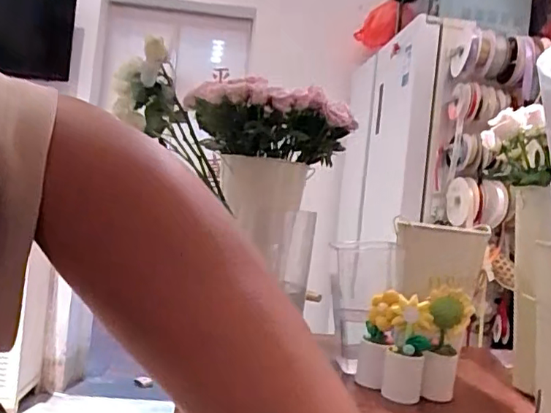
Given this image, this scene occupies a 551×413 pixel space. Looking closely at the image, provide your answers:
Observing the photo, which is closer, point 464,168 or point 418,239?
point 418,239

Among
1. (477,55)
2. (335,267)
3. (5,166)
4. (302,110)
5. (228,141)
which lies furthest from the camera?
(477,55)

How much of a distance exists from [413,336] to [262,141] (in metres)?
0.48

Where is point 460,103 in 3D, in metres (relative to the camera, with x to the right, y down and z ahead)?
(0.593, -0.332, 1.726)

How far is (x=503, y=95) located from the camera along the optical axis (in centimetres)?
179.1

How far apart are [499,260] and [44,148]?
5.852ft

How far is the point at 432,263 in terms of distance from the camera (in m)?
1.07

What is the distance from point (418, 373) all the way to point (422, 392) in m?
0.05

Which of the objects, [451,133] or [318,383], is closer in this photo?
[318,383]

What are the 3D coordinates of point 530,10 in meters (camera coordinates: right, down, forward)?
(0.888, -0.682, 1.867)

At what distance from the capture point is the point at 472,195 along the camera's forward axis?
5.658 ft

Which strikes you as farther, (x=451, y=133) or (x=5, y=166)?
(x=451, y=133)

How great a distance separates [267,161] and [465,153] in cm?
83.7

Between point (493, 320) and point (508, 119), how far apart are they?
3.510 ft

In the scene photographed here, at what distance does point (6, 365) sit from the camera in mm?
2442

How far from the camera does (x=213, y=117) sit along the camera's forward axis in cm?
108.9

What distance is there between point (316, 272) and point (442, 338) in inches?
16.45

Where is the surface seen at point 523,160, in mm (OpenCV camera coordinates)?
(487, -90, 1055)

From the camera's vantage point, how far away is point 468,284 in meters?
1.05

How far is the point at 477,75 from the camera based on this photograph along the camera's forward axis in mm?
1700

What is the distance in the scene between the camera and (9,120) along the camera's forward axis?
0.852ft

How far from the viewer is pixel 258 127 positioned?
1044 millimetres

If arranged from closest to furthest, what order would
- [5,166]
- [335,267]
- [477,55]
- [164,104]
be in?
[5,166]
[164,104]
[335,267]
[477,55]
